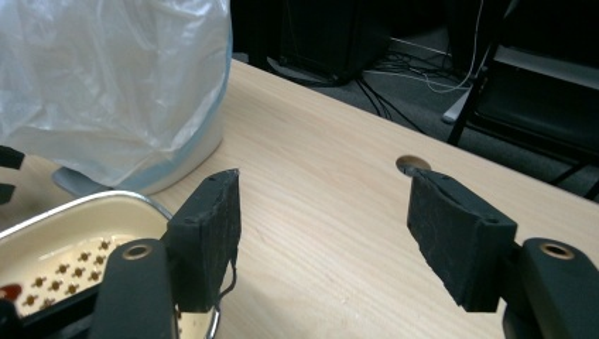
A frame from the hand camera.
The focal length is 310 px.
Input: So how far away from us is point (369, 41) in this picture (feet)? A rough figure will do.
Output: Around 6 feet.
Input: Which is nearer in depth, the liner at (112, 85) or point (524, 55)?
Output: The liner at (112, 85).
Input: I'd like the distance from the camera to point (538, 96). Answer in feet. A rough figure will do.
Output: Around 3 feet.
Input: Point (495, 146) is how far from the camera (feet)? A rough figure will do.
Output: Around 5 feet.
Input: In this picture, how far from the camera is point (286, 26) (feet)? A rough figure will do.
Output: Around 6 feet.
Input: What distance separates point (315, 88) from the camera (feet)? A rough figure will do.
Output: Around 6 feet.
